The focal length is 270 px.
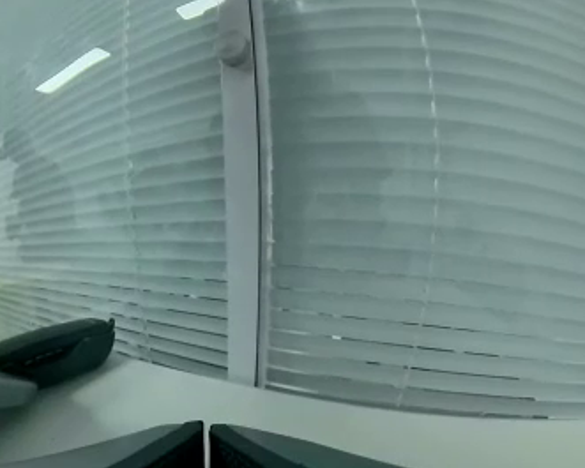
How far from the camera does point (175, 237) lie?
0.956ft

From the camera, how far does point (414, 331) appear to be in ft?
0.82

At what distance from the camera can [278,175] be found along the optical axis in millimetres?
262

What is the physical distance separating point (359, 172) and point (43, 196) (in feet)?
1.53

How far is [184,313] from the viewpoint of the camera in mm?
297

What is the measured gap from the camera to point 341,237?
0.26 metres

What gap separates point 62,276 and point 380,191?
0.47 metres

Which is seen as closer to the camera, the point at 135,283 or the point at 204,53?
the point at 204,53

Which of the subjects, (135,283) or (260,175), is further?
(135,283)

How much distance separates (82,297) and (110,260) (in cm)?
10.2

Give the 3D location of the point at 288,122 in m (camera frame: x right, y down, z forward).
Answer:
(0.000, -0.105, 0.257)

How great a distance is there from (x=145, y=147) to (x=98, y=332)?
23.0 centimetres

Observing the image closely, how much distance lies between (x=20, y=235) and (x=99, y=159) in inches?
10.77

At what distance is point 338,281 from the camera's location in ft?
0.85

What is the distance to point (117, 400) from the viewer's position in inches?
7.08

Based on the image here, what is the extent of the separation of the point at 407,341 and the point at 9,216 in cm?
68.3

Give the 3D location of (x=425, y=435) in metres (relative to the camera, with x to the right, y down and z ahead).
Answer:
(0.121, 0.154, 0.183)

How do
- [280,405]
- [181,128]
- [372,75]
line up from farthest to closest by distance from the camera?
1. [181,128]
2. [372,75]
3. [280,405]

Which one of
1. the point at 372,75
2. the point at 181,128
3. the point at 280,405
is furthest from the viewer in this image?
the point at 181,128

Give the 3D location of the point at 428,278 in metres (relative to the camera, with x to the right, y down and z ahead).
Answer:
(0.126, 0.036, 0.246)

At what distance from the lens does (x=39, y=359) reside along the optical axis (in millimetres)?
160

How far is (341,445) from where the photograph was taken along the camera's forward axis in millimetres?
169

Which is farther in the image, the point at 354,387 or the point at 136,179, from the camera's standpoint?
the point at 136,179
